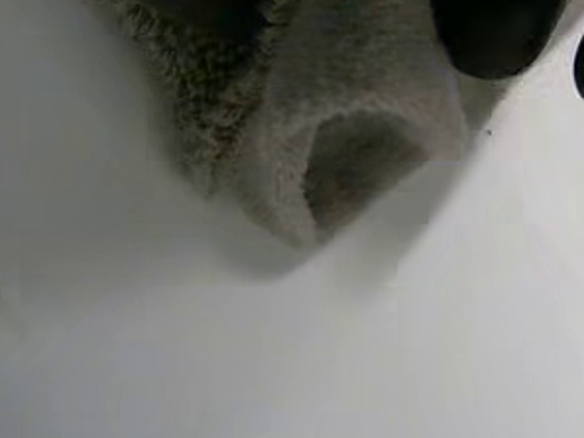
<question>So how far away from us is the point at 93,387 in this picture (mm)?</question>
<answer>137</answer>
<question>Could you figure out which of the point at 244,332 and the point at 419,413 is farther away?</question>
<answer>point at 419,413</answer>
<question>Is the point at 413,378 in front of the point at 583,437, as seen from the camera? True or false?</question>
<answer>true</answer>
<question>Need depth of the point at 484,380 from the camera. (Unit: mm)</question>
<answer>192</answer>
